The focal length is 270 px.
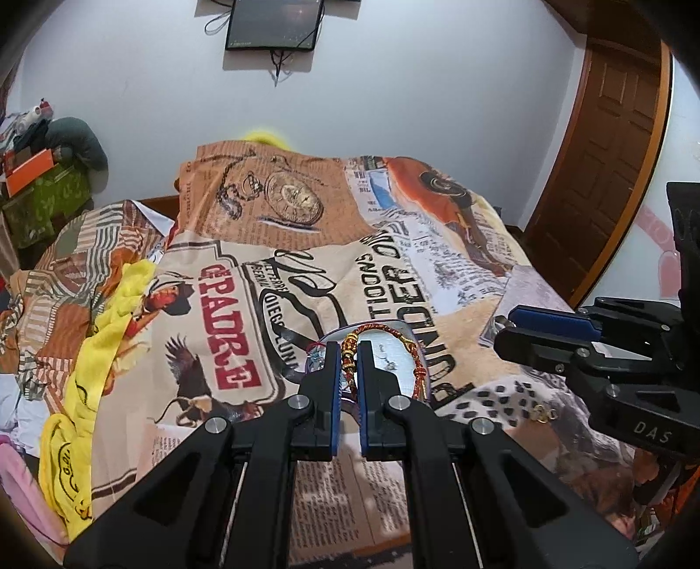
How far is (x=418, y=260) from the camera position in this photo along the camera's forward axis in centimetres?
37.0

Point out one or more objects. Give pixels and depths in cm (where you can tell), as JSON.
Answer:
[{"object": "purple-rimmed silver tin", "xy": [393, 350]}, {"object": "wooden door", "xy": [612, 175]}, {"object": "red-and-gold braided cord bracelet", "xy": [350, 363]}, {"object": "newspaper-print sheet", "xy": [271, 245], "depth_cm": 42.5}]

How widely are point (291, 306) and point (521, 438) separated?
0.241 metres

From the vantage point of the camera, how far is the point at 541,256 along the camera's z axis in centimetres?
177.4

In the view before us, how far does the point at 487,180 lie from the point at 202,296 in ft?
6.329

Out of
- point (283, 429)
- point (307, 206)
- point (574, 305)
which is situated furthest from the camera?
point (574, 305)

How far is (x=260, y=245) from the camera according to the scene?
41.8 centimetres

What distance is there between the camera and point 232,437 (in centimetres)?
6.4

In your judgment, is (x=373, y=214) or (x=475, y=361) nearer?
(x=475, y=361)

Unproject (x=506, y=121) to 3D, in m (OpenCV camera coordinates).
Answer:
(1.032, -1.065, 1.322)

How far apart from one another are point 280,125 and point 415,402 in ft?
4.457

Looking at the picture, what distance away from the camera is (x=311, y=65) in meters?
0.942

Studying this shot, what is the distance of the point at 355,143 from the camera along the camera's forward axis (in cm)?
128.5

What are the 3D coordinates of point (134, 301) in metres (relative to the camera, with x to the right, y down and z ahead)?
(-0.311, 0.028, 0.294)

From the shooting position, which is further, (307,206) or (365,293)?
(307,206)

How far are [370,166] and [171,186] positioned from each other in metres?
1.096

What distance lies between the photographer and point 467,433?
64 millimetres

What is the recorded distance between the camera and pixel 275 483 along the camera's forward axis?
4.7 centimetres
